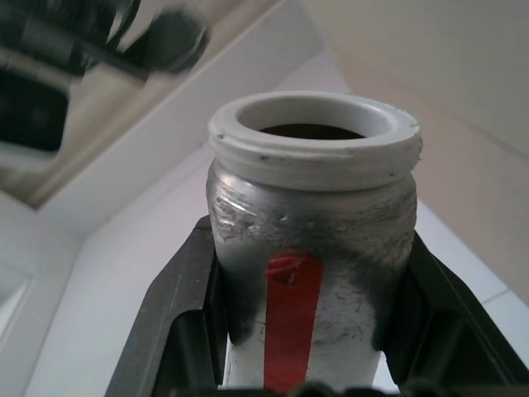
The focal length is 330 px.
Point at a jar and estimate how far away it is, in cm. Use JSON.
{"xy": [310, 249], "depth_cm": 5.7}
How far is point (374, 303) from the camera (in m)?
0.065
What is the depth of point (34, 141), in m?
0.159
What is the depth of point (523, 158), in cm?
25.5
